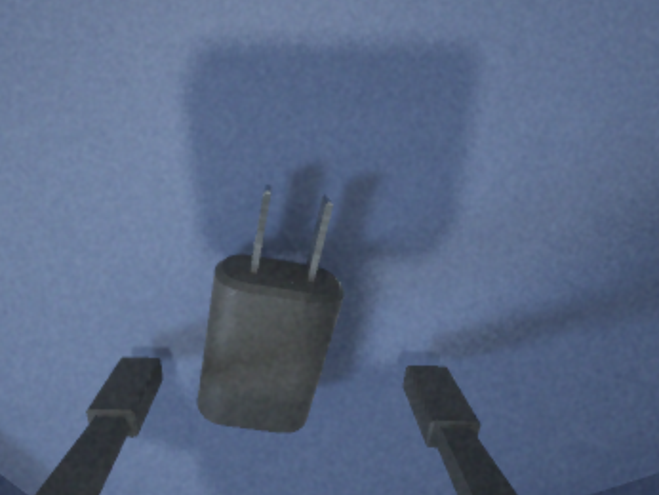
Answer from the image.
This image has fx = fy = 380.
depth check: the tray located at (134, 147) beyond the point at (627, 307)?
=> no
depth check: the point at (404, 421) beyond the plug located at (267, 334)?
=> yes
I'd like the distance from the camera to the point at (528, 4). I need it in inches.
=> 3.2 inches
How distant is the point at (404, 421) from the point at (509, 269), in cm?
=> 5.6 centimeters
